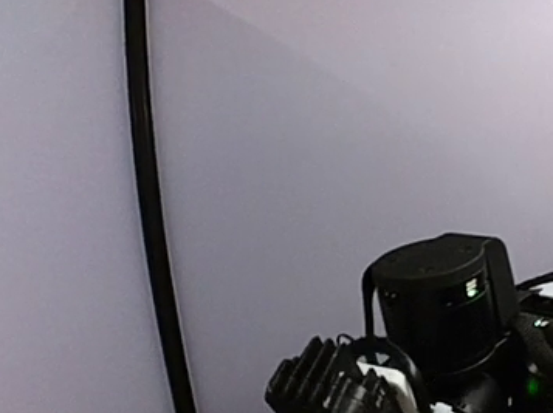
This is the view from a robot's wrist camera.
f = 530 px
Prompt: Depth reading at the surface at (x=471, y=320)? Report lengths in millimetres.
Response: 238mm

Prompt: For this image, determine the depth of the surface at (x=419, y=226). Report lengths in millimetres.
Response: 734mm

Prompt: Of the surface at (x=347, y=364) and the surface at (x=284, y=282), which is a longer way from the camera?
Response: the surface at (x=284, y=282)

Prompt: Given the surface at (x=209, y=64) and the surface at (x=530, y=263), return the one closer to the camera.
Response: the surface at (x=530, y=263)

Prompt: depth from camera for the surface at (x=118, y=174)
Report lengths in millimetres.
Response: 903mm

